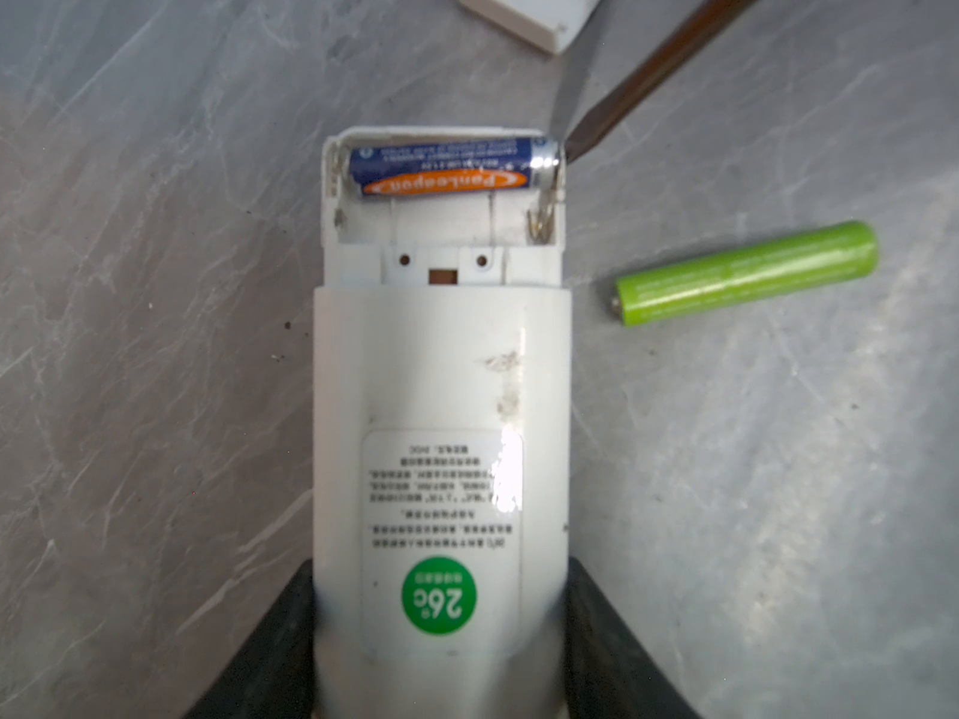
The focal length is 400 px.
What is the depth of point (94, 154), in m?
0.142
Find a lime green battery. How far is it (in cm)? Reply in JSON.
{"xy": [745, 271], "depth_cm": 7.8}
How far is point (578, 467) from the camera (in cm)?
9.6
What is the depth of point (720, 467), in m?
0.087
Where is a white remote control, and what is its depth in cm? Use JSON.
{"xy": [441, 405], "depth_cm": 8.0}
